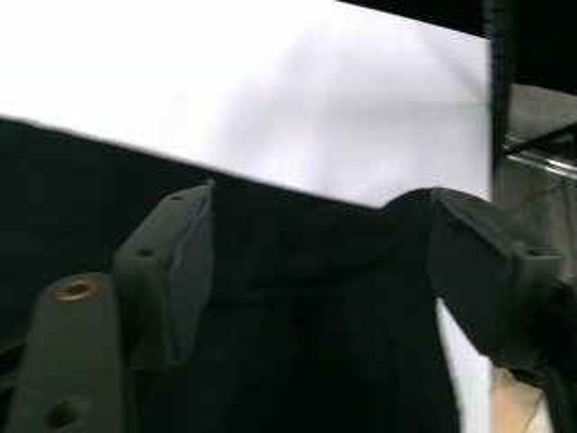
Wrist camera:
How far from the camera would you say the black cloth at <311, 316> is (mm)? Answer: Around 149 mm.
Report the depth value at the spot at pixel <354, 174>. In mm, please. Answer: Around 186 mm.
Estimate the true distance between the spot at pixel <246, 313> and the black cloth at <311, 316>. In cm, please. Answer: It's about 2.5 cm.
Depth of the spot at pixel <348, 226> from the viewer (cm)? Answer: Approximately 16.7 cm.
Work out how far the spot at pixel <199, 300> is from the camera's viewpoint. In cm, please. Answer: 8.9 cm from the camera.
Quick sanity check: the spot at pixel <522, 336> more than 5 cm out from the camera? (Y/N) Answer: Y
